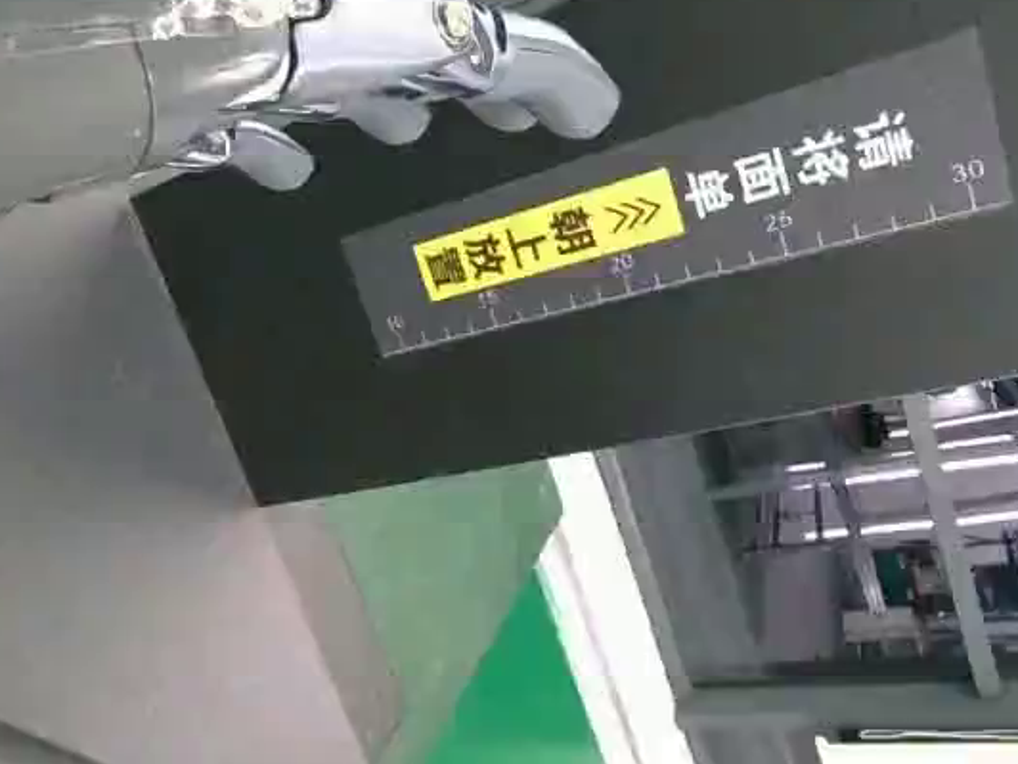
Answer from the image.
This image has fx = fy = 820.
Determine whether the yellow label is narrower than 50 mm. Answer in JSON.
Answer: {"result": true}
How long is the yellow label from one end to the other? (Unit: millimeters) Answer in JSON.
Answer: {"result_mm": 93}
